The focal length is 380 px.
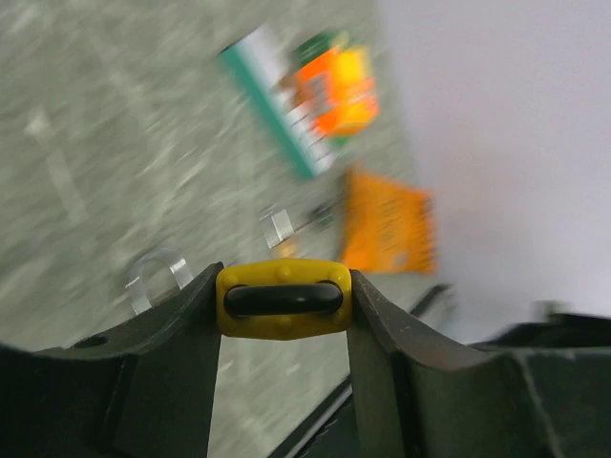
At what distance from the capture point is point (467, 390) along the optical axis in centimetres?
4.4

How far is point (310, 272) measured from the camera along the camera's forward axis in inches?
4.84

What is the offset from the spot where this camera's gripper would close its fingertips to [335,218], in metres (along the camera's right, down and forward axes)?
(0.054, -0.037, 0.423)

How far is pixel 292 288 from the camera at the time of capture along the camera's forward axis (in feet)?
0.383

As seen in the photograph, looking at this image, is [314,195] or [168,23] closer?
[168,23]

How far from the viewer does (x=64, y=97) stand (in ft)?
1.045

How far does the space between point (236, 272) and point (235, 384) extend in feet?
1.136

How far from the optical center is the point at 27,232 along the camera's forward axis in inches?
11.57

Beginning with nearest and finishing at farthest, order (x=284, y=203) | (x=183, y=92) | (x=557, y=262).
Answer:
(x=183, y=92), (x=284, y=203), (x=557, y=262)

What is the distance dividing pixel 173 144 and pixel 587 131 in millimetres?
620

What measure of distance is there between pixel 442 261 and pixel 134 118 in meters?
0.684

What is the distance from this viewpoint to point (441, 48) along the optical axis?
2.234ft

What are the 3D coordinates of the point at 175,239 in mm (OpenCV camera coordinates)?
(-133, 9, 384)

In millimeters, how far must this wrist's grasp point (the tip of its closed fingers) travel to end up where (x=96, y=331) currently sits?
260

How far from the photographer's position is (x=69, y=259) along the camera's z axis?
314 mm

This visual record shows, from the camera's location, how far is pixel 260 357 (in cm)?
45.3

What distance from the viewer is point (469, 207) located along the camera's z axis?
74.6 cm

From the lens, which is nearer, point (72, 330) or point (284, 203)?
point (72, 330)

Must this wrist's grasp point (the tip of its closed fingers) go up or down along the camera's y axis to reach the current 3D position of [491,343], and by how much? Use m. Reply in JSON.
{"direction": "down", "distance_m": 0.055}

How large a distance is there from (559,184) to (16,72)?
2.454ft

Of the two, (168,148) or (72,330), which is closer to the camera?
(72,330)

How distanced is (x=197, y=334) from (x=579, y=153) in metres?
0.709

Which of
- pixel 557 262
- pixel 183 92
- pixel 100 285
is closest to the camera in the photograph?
pixel 100 285

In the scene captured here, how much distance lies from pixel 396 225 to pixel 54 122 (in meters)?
0.499

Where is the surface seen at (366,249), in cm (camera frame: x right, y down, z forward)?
(9.6, 2.8, 57.9)

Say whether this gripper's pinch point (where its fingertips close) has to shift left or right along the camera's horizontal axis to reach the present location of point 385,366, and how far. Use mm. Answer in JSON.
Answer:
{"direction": "right", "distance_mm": 22}

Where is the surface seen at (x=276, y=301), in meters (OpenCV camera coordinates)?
(-0.009, 0.021, 0.115)
